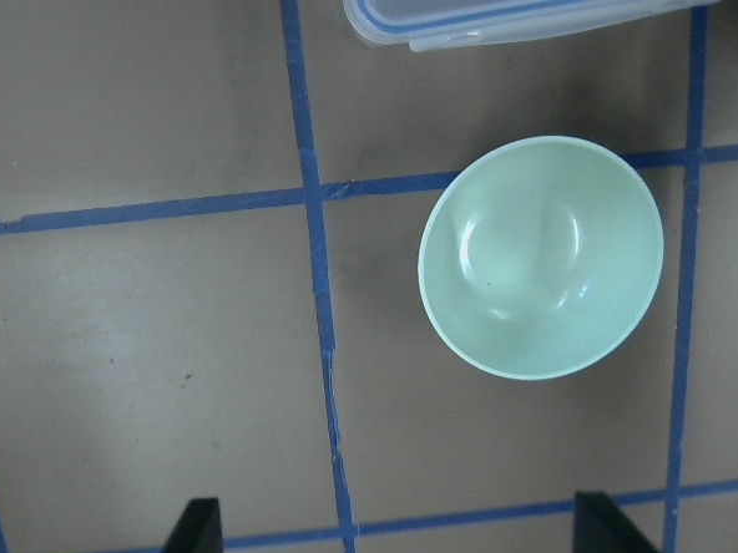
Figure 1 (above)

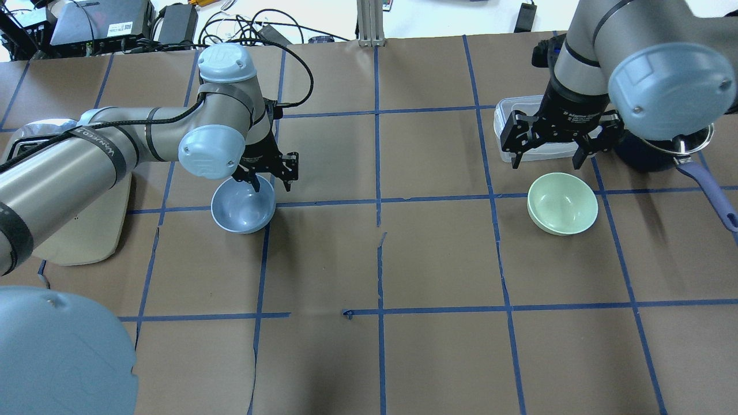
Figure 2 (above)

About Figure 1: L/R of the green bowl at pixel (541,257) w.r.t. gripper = Right
